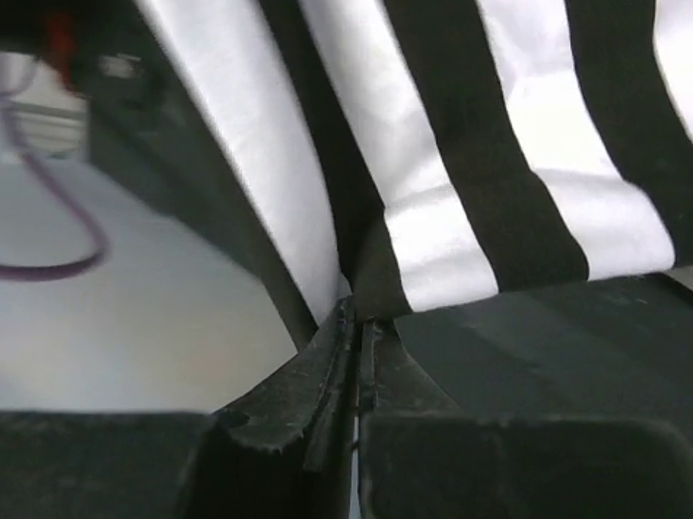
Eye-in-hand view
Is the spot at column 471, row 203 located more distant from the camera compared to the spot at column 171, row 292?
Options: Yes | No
No
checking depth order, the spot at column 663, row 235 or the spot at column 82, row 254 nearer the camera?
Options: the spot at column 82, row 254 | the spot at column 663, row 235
the spot at column 663, row 235
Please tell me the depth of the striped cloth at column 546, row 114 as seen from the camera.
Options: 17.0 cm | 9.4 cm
17.0 cm
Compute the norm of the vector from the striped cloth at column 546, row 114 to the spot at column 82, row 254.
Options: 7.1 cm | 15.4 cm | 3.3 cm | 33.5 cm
33.5 cm
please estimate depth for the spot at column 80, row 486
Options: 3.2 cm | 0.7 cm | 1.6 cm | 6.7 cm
3.2 cm
